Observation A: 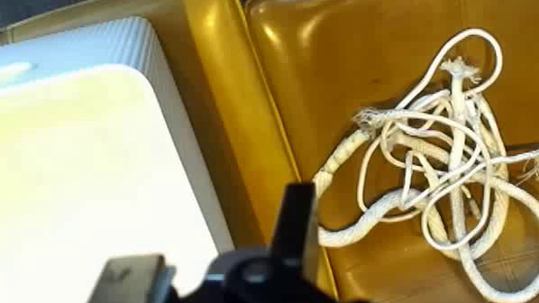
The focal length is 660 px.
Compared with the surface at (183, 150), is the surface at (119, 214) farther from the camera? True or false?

true

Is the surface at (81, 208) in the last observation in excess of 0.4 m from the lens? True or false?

true

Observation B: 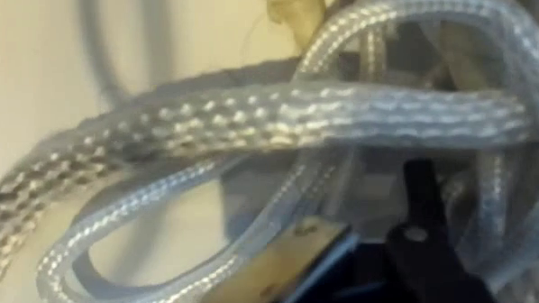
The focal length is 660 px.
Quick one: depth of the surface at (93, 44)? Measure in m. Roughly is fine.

0.18 m

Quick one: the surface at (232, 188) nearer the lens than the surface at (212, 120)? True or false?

false

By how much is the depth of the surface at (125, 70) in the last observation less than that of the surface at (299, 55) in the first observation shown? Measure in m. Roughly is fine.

0.49 m

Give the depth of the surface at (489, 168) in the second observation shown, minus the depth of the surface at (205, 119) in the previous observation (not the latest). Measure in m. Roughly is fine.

-0.56 m

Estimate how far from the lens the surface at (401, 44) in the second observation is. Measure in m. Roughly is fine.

0.17 m

